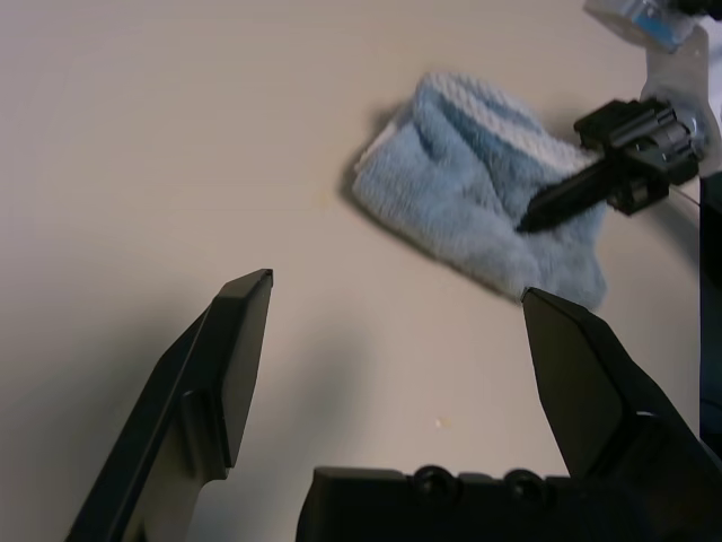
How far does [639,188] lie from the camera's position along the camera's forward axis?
268 mm

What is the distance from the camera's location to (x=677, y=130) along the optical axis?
0.26m
